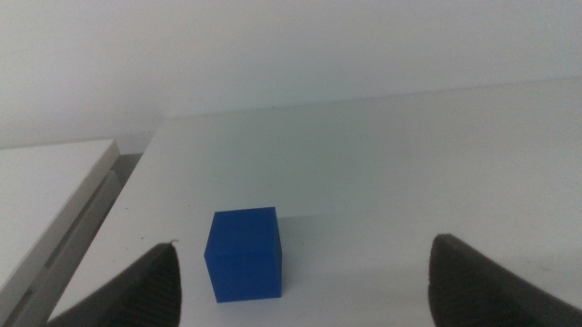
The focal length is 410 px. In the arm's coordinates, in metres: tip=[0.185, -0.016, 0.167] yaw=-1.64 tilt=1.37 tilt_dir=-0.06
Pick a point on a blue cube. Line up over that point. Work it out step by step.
Blue cube: pixel (243, 244)
Going straight down, the gripper lands: below the image
Gap right in the image ≈ -0.043 m
Gap up in the image ≈ 0.131 m
Image right, in the arm's axes = (cos(yaw), sin(yaw)) = (cos(-1.64), sin(-1.64)) = (-0.069, -0.998)
Image up, in the arm's axes = (-sin(yaw), cos(yaw)) = (0.998, -0.069)
Move = gap right * image right + gap up * image up = -0.043 * (-0.069, -0.998) + 0.131 * (0.998, -0.069) = (0.134, 0.034) m
Goal = tip + move = (0.185, -0.016) + (0.134, 0.034) = (0.319, 0.018) m
Distance to move = sqrt(0.134^2 + 0.034^2) = 0.138 m
Lined up before the move (within 0.02 m)? 0.138 >= 0.02, so no
